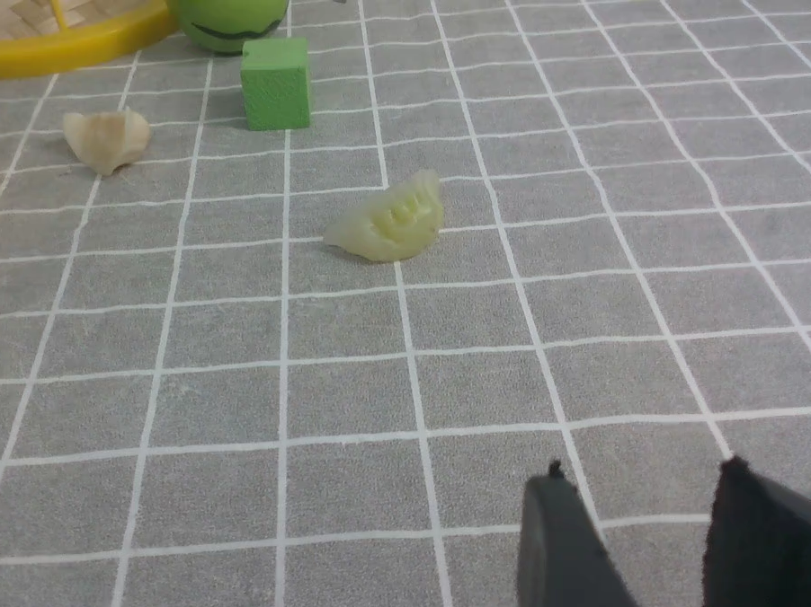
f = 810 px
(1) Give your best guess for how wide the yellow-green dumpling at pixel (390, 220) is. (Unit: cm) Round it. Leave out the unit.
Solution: 3
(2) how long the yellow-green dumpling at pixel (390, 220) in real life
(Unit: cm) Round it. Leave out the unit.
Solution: 5
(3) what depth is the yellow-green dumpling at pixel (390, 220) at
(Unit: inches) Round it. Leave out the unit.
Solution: 14
